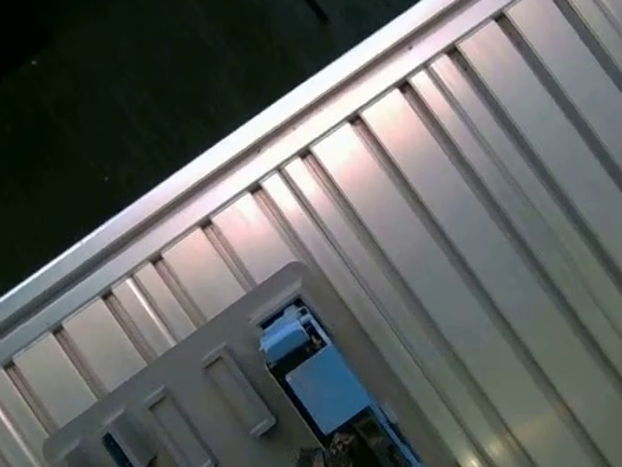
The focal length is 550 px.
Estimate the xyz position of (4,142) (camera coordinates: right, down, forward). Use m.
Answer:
(-0.664, -0.198, 1.158)

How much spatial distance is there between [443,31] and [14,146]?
3.537 feet

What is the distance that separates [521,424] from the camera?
1.168 feet

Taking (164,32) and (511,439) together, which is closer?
(511,439)

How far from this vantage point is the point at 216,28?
1189mm

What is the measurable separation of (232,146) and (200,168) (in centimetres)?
2.5

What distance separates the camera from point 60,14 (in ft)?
3.865

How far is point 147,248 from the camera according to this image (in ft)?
1.159

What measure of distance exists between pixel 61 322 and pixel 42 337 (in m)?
0.016

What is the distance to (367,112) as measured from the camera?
36.4 centimetres

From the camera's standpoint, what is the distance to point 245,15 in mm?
1194

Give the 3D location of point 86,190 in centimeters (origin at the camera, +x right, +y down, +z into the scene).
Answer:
(-48.3, -9.2, 115.9)

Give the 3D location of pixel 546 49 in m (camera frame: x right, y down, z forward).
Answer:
(0.156, -0.122, 0.369)

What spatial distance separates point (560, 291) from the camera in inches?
14.21

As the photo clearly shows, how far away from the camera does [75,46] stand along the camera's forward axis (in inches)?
46.29

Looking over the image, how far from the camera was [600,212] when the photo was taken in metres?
0.364

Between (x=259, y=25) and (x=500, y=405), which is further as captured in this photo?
(x=259, y=25)

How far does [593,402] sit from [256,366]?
0.220 meters

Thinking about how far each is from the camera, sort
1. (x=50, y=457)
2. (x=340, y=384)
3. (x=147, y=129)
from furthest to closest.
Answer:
(x=147, y=129) → (x=50, y=457) → (x=340, y=384)

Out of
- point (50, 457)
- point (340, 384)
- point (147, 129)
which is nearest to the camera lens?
point (340, 384)

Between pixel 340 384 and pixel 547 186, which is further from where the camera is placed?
pixel 547 186

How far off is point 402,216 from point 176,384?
7.09 inches

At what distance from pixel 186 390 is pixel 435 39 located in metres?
0.280
